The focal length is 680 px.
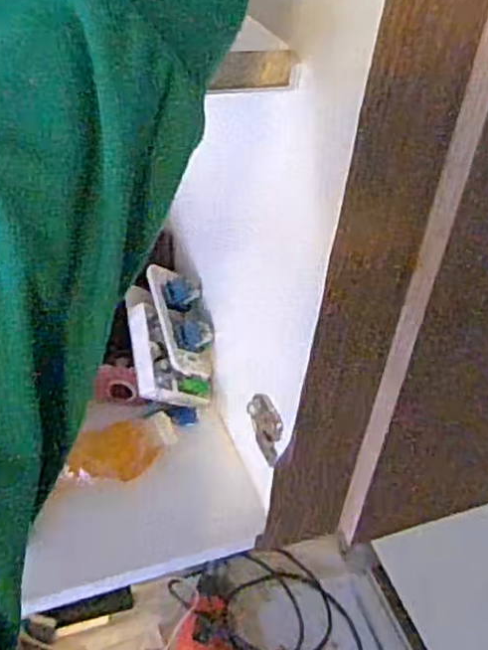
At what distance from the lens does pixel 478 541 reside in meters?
1.13

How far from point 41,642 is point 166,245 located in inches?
26.74

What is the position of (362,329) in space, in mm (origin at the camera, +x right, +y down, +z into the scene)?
(81, 1, 467)

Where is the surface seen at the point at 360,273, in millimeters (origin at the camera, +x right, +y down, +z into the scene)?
(73, -33, 425)

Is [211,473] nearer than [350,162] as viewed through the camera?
No

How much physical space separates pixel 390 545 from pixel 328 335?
2.815ft

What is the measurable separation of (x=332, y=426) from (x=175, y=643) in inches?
29.72

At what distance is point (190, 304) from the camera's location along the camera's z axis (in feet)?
2.21

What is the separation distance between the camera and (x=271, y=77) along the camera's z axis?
361mm

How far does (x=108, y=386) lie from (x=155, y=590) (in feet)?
2.11

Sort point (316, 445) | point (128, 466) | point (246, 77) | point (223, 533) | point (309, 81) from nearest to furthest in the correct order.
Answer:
point (246, 77) < point (309, 81) < point (316, 445) < point (128, 466) < point (223, 533)

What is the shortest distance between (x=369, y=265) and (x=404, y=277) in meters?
0.03

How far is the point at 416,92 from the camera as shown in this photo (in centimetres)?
35.2

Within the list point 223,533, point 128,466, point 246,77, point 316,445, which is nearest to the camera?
point 246,77

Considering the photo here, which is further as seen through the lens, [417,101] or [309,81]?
[309,81]

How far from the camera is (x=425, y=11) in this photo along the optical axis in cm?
32.5

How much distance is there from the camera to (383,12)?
318 mm

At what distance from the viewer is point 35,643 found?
103.0 centimetres

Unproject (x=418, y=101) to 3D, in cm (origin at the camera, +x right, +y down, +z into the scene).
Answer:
(9.4, -12.0, 35.6)

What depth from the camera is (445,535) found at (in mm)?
1160

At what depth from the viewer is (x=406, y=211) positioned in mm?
408

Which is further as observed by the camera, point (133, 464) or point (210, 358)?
point (210, 358)

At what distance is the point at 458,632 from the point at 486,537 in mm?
154
